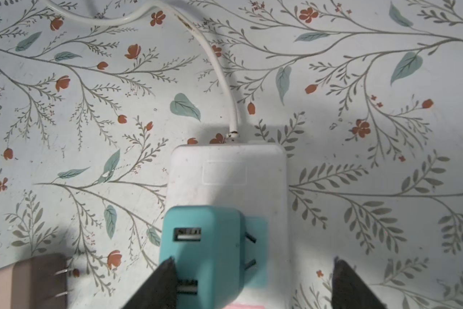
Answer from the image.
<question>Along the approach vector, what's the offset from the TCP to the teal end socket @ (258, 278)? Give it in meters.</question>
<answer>0.025 meters.</answer>
